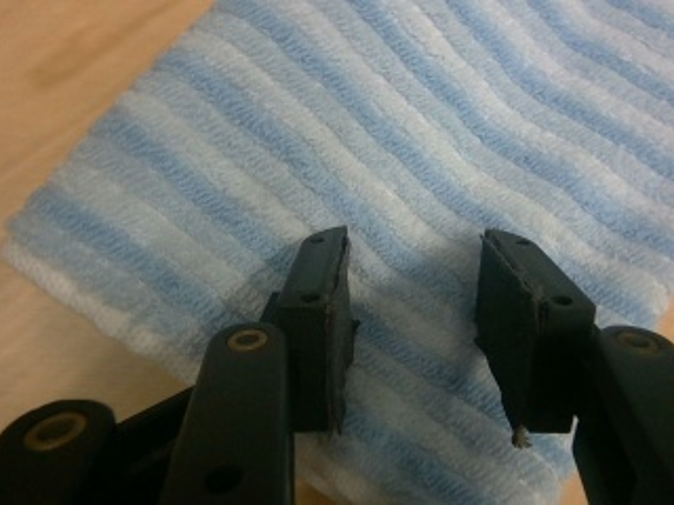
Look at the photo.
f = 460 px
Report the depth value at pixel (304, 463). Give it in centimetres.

around 10 cm

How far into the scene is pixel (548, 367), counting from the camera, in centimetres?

around 7 cm

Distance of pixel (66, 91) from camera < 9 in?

yep

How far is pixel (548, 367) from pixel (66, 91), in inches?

around 6 in

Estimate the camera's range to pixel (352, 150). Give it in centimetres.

around 11 cm

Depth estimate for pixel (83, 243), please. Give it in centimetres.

around 10 cm

